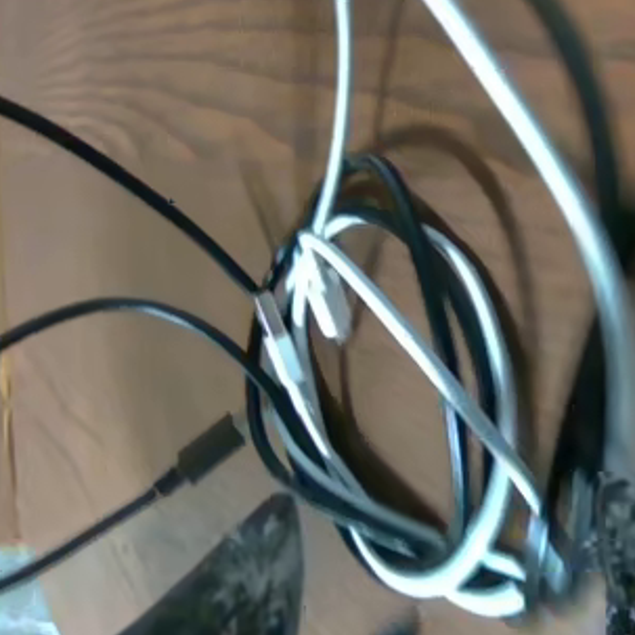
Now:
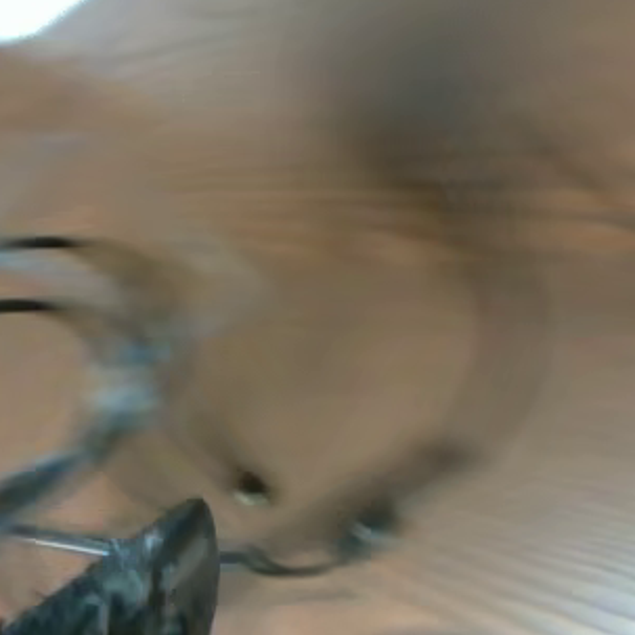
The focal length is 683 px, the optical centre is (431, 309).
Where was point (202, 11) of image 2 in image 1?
out of view
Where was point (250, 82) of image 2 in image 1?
out of view
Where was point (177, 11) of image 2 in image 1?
out of view
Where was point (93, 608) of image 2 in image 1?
on the gripper
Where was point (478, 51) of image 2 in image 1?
out of view
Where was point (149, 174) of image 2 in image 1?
out of view
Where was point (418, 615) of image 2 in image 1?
out of view
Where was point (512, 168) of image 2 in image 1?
out of view
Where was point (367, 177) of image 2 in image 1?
out of view
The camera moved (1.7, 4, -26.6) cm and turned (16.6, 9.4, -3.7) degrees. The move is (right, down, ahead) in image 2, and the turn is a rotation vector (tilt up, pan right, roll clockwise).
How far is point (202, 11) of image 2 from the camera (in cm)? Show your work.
Match in image 1: out of view, so can't triangulate
Depth by eye ≈ 63.9 cm
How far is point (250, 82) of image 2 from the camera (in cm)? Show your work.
Match in image 1: out of view, so can't triangulate
Depth by eye ≈ 55.5 cm
